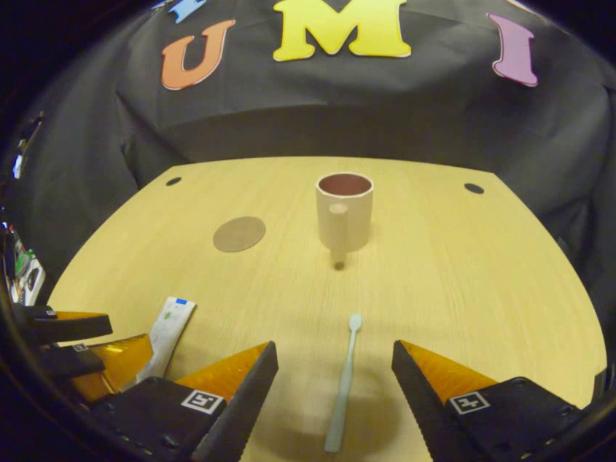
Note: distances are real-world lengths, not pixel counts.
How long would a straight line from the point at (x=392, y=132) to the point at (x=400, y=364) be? roughly 585 mm
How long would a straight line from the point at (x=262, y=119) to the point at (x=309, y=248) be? roughly 468 mm
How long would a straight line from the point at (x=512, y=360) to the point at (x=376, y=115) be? roughly 616 mm
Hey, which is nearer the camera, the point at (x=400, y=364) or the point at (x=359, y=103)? the point at (x=400, y=364)
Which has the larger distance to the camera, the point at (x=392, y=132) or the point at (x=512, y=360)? the point at (x=392, y=132)
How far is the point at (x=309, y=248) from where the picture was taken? roughly 335 mm
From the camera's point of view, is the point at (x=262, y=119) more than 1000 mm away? no
